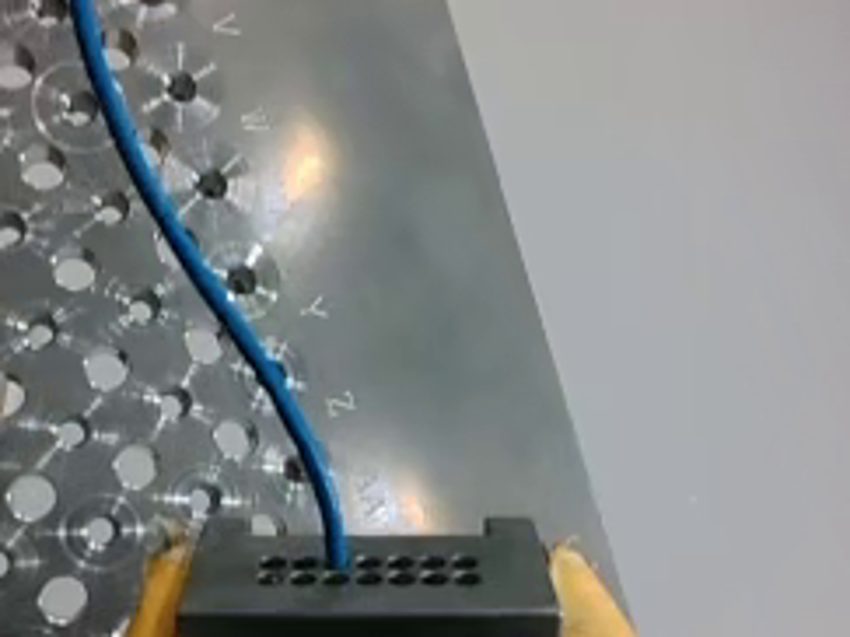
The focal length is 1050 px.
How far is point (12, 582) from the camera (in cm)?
19.4
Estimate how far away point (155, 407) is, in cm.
20.4
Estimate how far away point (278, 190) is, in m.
0.214
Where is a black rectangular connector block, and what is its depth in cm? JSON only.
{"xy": [431, 621], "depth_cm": 10.7}
